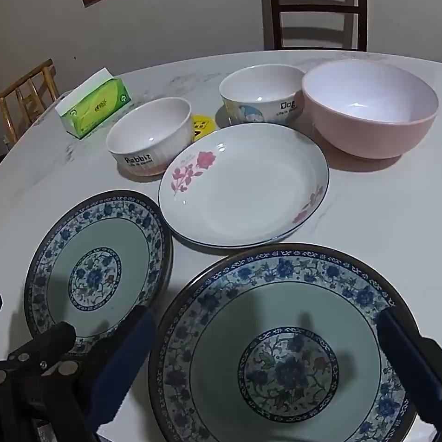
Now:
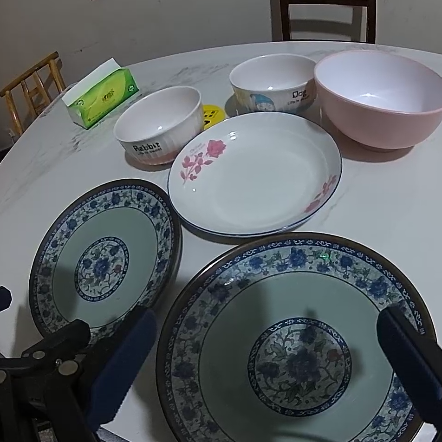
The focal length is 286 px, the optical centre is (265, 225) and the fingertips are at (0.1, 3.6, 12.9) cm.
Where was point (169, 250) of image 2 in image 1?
[160, 261]
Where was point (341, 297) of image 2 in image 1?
[328, 306]
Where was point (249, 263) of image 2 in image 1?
[237, 273]
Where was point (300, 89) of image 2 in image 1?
[289, 100]
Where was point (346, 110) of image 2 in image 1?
[333, 122]
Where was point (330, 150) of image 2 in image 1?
[318, 161]
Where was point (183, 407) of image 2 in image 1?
[175, 414]
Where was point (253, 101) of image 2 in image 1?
[242, 112]
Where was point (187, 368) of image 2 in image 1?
[178, 376]
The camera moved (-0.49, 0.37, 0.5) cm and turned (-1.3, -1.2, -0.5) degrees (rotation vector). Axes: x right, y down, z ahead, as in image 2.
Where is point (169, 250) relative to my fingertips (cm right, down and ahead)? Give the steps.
Match in image 1: (160, 261)
Lens distortion: small
Corrected for the turn = (160, 261) rotated by (1.3, 1.2, 0.5) degrees = (167, 253)
Parallax in y = 253 − 250 = 3 px, too small to triangulate
Depth ≈ 23.9 cm
Right of the camera ≈ -8.4 cm
Down from the camera ≈ 2.2 cm
Offset = (right, down, depth) − fingertips = (-8.4, 2.2, 23.9) − (0.1, 3.6, 12.9) = (-8.5, -1.4, 11.0) cm
If I closed now, would that point be between the fingertips? no
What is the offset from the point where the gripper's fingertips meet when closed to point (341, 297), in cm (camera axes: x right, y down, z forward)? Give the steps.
Match in image 1: (328, 306)
Lens distortion: small
Corrected for the turn = (328, 306) rotated by (1.3, 1.2, 0.5) degrees = (333, 300)
Parallax in x = 333 − 341 = -8 px, too small to triangulate
Depth ≈ 20.5 cm
Right of the camera ≈ 5.7 cm
Down from the camera ≈ 5.5 cm
Offset = (right, down, depth) − fingertips = (5.7, 5.5, 20.5) − (0.1, 3.6, 12.9) = (5.6, 1.9, 7.6) cm
If I closed now, would that point be between the fingertips? no
